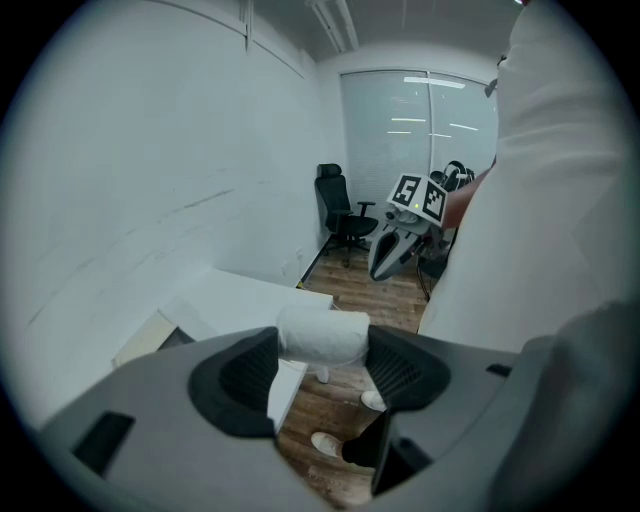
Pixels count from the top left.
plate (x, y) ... Plate not visible.
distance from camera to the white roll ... 0.08 meters.
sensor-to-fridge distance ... No fridge in view.
